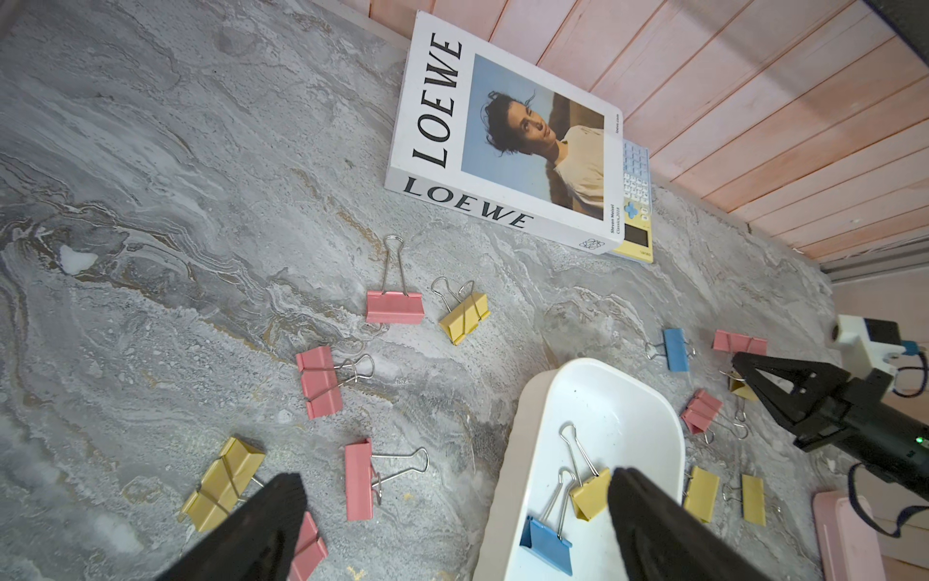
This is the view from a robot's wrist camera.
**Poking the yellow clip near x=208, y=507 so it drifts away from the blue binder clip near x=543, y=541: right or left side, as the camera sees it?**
Right.

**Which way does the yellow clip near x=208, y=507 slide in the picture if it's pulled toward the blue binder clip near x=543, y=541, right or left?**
Right.

